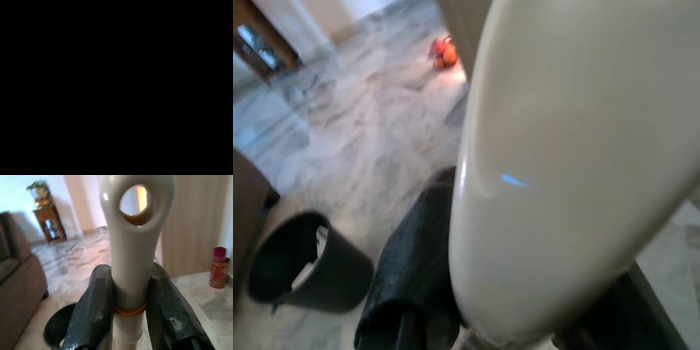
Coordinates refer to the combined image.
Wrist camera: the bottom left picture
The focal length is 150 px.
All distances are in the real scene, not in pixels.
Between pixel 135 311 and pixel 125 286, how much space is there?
0.02m

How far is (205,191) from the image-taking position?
3.100 ft

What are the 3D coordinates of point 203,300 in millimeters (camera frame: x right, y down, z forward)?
(604, 267, 1042)

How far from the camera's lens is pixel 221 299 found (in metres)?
1.02

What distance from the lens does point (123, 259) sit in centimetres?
6.4

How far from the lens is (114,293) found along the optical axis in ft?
0.25

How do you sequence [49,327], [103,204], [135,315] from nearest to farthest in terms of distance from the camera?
[103,204], [135,315], [49,327]

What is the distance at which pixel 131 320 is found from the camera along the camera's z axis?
0.274 ft

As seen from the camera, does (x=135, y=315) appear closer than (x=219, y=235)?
Yes

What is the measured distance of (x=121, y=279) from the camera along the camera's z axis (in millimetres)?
71

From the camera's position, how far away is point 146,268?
6.8cm

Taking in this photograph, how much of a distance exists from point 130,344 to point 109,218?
8.8 cm

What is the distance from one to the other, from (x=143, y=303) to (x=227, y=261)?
45.91 inches

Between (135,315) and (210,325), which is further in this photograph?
(210,325)

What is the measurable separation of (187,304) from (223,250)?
3.743 ft

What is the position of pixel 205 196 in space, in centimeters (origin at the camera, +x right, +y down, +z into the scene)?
(57.2, -42.6, 96.3)

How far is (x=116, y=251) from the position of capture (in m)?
0.07
